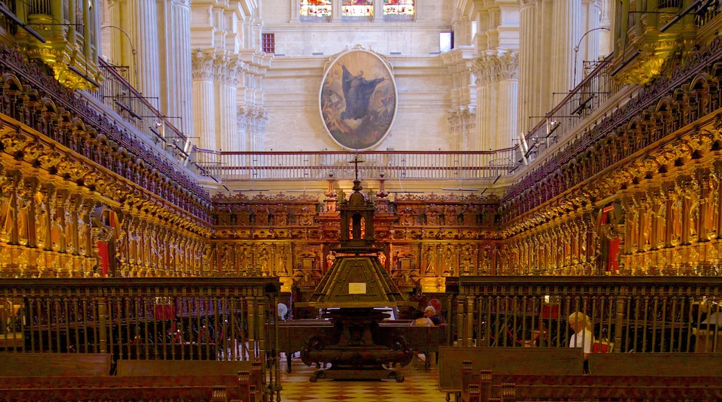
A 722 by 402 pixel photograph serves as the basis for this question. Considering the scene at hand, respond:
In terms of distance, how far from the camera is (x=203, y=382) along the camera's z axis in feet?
17.0

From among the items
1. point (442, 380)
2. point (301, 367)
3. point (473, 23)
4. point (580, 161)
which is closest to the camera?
point (442, 380)

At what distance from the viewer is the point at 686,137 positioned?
9648 millimetres

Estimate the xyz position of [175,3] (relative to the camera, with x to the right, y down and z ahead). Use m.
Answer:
(-6.11, -6.52, 25.70)

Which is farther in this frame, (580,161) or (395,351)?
(580,161)

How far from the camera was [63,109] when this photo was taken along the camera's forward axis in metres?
11.6

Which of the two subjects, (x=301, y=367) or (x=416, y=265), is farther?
(x=416, y=265)

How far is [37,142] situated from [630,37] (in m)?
9.72

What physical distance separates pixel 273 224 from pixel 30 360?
17.5m

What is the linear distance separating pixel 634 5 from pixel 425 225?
10.9m

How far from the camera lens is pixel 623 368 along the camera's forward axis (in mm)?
6148

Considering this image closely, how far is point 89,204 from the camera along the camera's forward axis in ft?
44.0

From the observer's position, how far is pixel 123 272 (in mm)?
14875

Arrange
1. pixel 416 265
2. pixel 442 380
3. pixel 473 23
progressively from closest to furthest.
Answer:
pixel 442 380
pixel 416 265
pixel 473 23

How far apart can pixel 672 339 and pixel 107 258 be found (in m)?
10.4

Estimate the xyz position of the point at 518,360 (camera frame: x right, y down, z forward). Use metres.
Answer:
(1.31, 1.32, 6.47)

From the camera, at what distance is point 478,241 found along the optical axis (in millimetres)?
23469

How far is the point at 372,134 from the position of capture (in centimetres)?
4378

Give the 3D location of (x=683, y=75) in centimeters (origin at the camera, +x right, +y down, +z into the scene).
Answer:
(414, -161, 1000)

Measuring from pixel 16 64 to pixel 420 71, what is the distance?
36.3 metres

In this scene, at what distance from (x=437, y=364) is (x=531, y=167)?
36.8 ft

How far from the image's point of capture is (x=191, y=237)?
2131cm
